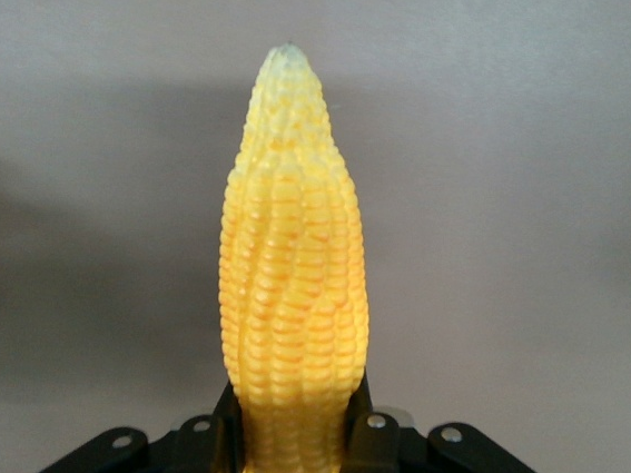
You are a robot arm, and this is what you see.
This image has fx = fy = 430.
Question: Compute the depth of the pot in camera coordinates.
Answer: I'd need a view that shows the pot, and this one doesn't.

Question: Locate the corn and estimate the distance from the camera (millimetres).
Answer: (294, 282), 112 millimeters

